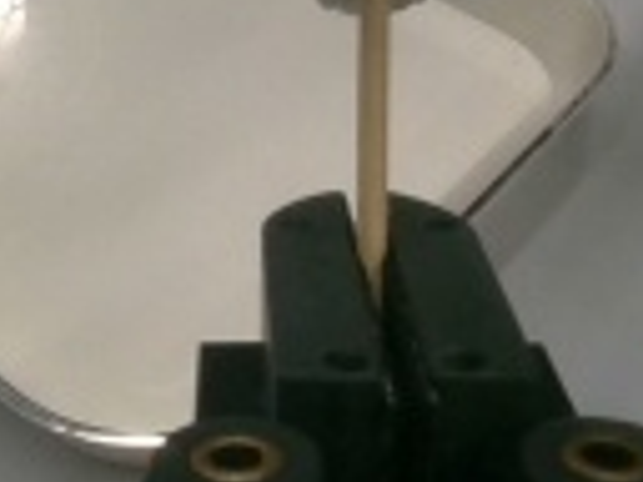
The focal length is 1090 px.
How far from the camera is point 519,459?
0.071 m

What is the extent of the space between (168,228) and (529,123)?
0.257 ft

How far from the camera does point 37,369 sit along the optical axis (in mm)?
173

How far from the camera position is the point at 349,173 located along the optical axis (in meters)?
0.210

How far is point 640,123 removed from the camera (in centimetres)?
23.3

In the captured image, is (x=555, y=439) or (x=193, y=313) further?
(x=193, y=313)

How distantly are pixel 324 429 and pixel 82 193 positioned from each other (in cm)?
13.0

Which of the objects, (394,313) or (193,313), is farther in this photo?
(193,313)

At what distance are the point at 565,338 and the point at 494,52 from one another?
75 mm

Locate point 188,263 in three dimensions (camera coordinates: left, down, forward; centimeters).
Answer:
(2.4, 0.4, 19.1)

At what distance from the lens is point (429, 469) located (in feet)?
0.255

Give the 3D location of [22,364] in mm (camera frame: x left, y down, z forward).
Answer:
(48, 20, 173)

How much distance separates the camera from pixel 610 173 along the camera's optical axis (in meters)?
0.221

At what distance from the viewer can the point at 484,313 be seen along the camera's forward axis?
8.7 centimetres

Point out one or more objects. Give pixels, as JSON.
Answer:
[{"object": "wooden skewer", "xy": [379, 107]}]

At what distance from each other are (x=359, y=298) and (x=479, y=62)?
0.512 ft

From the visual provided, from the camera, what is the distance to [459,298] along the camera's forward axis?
0.088 metres

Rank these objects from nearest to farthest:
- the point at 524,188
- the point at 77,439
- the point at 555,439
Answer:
the point at 555,439 → the point at 77,439 → the point at 524,188
